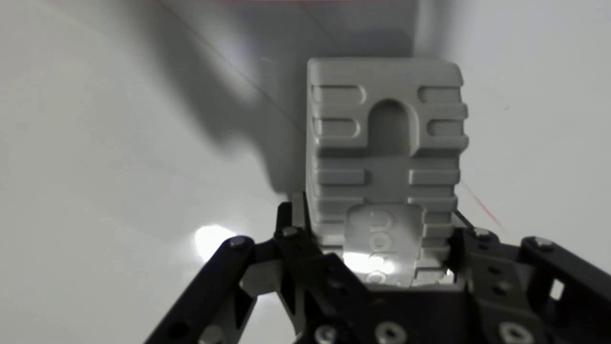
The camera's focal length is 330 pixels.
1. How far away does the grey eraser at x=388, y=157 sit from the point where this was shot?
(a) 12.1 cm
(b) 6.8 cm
a
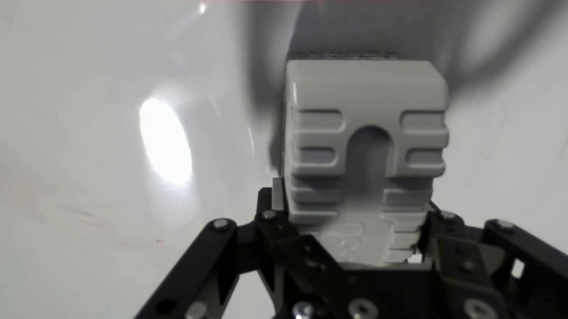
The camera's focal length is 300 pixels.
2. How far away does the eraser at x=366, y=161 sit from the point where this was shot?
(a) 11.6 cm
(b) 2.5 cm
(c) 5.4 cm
a
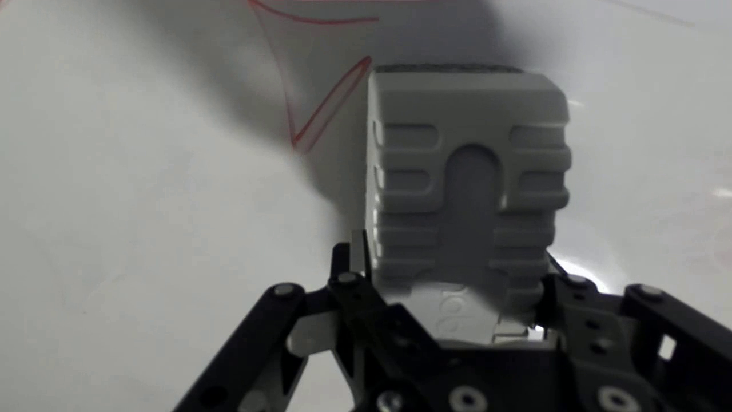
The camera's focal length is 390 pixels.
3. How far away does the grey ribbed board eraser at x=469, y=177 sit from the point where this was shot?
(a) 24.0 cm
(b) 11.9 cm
b
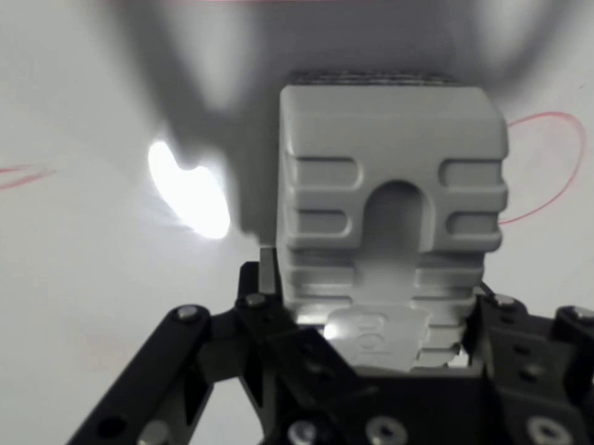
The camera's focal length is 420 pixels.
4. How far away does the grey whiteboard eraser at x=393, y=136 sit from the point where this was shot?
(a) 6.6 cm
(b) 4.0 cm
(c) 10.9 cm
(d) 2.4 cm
c
